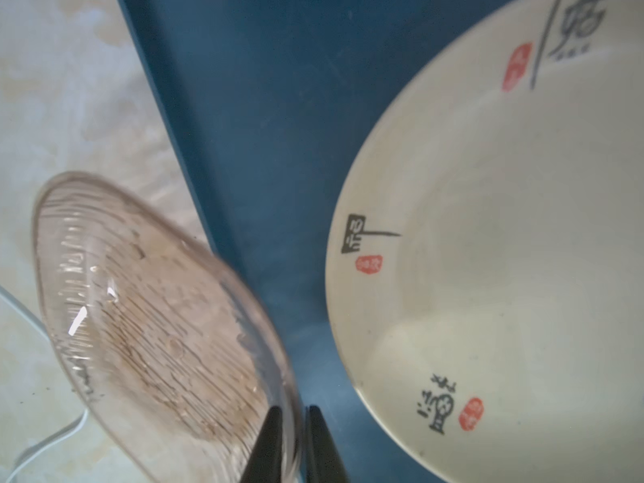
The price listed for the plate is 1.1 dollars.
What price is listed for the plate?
1.1 dollars

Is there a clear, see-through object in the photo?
Yes, there is.

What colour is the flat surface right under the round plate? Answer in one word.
Blue

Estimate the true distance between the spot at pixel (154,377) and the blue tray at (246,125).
About 12.2 cm.

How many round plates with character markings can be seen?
One plate.

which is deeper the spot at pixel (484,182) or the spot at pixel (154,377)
The spot at pixel (154,377) is more distant.

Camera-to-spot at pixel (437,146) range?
Close to 8.6 cm.

